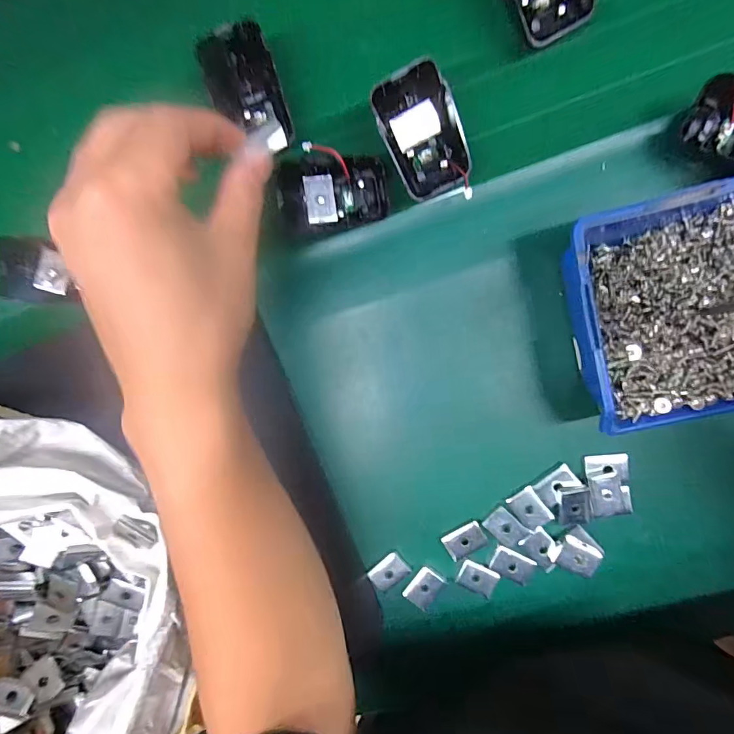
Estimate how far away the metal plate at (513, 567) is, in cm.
29.0
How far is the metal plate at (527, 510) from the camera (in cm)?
28.5
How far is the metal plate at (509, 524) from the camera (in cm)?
28.8
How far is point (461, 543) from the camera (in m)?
0.292
